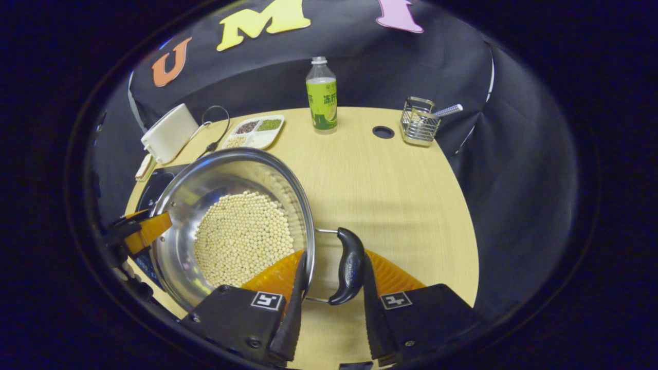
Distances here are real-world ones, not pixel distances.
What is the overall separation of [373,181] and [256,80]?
57.3 centimetres

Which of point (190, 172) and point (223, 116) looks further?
point (223, 116)

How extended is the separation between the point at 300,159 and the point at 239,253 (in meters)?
0.240

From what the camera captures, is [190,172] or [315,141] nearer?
[190,172]

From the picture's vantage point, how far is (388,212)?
0.856 ft

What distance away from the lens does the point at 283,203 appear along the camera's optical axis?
220mm

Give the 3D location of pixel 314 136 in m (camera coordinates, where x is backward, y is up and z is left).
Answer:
(-0.387, 0.149, 0.040)

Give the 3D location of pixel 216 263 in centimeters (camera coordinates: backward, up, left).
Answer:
(-18.1, -12.8, 17.4)

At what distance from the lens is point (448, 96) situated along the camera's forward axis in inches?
16.99

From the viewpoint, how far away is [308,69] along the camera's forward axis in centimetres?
41.3

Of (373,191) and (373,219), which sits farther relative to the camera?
(373,191)

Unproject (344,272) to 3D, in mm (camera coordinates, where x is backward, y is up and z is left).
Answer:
(-117, -76, -11)

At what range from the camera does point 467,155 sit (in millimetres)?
591

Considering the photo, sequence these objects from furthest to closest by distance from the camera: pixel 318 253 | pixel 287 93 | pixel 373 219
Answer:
pixel 287 93 > pixel 373 219 > pixel 318 253

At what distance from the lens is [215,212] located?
22.8 cm

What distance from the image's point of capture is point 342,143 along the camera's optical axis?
1.198 ft

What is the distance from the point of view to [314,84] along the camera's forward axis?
26.8 cm

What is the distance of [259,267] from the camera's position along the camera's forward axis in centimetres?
18.0

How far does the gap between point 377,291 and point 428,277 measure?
0.187 metres

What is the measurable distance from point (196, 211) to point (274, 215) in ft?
0.523

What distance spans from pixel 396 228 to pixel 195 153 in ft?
1.956

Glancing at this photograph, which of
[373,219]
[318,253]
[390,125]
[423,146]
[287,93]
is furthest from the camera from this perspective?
[287,93]

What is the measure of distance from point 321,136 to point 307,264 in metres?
0.342
